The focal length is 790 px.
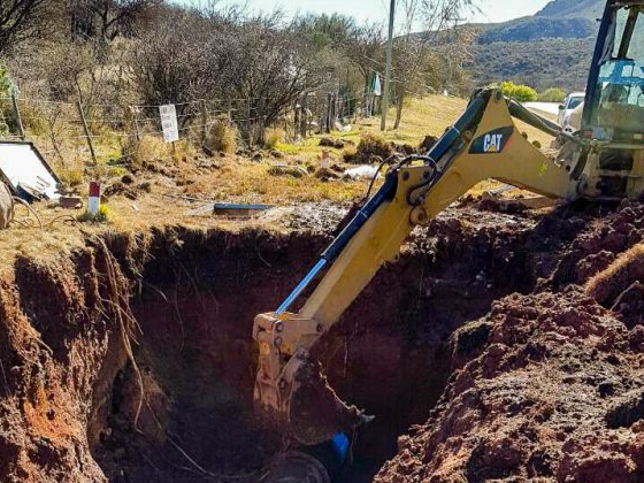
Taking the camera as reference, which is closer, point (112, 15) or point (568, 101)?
point (568, 101)

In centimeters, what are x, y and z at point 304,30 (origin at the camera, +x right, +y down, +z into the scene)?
(-80, -945, 3546)

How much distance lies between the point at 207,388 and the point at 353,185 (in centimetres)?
474

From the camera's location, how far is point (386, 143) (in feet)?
54.7

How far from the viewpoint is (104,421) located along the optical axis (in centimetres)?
782

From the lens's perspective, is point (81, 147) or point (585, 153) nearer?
point (585, 153)

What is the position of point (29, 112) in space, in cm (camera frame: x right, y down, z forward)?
(-530, -234, 1431)

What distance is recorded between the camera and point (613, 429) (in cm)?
428

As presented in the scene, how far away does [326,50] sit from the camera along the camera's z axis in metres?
31.0

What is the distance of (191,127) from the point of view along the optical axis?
16387 mm

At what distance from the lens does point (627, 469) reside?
3.79 m

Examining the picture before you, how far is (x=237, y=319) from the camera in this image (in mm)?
9259

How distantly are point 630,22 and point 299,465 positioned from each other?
6348 mm

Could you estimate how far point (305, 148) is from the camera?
18.1 metres

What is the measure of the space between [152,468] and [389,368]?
2820 mm

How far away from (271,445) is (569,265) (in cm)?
344

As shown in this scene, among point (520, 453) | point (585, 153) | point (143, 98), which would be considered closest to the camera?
point (520, 453)

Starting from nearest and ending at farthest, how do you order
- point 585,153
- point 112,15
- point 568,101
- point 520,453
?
1. point 520,453
2. point 585,153
3. point 568,101
4. point 112,15

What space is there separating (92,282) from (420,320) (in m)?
3.59

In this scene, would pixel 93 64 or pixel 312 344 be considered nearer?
pixel 312 344

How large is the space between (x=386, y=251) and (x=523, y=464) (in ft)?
9.62

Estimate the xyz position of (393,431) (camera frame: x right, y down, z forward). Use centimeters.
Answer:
(80, 211, 877)

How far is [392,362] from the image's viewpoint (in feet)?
29.4
